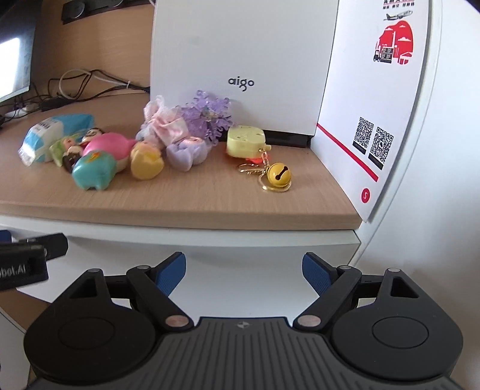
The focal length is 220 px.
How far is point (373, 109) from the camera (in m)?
0.157
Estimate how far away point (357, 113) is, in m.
0.181
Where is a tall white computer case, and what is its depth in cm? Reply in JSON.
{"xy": [262, 54], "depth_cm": 21.6}
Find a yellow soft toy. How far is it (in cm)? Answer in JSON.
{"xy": [147, 161], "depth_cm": 18.1}
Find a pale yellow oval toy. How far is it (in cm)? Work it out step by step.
Location: (245, 141)
Edges: (226, 140), (265, 144)
Apparent size = √((265 − 226)² + (144 − 140)²) = 39 px
Actual size ≈ 4.0 cm
Distance from the camera = focal length × actual size / apparent size = 220 × 4.0 / 39 = 22.6 cm
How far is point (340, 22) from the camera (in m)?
0.180
